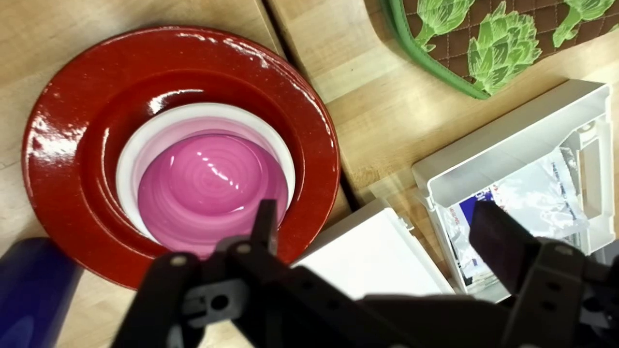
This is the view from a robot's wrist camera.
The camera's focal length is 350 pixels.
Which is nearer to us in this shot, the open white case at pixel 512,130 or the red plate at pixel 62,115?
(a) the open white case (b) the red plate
b
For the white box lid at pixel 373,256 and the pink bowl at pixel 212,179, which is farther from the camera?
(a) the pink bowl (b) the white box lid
b
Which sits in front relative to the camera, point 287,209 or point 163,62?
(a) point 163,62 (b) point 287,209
a
